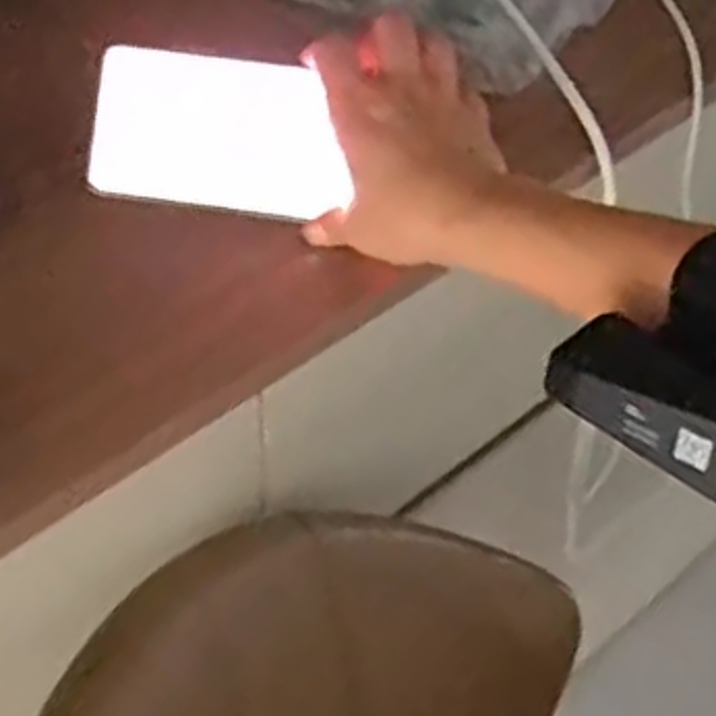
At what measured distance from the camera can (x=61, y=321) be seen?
1.727ft

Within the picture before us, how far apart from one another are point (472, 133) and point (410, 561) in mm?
234

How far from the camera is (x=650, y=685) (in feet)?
4.13

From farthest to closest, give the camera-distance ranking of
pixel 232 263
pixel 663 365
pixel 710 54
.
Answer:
pixel 710 54 > pixel 232 263 > pixel 663 365

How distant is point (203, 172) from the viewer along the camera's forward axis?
1.867 ft

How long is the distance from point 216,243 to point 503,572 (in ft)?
0.84

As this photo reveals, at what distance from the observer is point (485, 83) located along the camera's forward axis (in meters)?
0.64

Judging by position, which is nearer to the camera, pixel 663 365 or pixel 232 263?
pixel 663 365

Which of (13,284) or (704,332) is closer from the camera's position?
(704,332)

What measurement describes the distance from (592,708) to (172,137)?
0.92 meters

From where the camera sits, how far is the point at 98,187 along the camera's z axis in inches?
22.56

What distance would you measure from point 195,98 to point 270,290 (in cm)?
10.4

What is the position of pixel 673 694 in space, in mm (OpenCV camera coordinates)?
(328, 349, 1256)

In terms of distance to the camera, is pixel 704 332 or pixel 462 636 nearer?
pixel 704 332

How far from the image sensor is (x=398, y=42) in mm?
520

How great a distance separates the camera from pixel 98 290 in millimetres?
537

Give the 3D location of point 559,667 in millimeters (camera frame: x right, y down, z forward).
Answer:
(122, 187, 727)

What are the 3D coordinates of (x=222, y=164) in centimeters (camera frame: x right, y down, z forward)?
(-6.7, -9.5, 56.7)

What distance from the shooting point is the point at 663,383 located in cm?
37.7

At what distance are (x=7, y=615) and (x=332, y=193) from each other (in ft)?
0.96

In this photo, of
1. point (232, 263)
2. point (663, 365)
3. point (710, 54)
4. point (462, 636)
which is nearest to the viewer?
point (663, 365)

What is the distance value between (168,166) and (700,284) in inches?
11.02

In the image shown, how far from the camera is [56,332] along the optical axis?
524 millimetres
